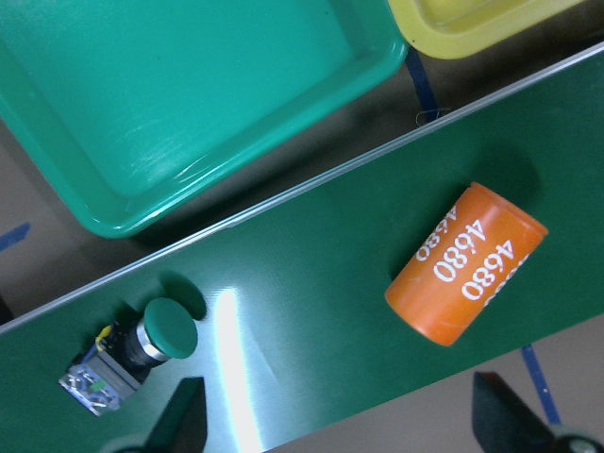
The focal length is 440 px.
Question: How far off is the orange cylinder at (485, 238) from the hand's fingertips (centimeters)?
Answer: Approx. 11.4 cm

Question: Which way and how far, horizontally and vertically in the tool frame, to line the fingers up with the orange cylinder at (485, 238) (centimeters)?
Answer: Right: 8.0 cm, then up: 4.7 cm

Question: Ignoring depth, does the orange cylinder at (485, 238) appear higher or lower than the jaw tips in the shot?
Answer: Higher

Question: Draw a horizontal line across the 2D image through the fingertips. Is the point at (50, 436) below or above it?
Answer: Below

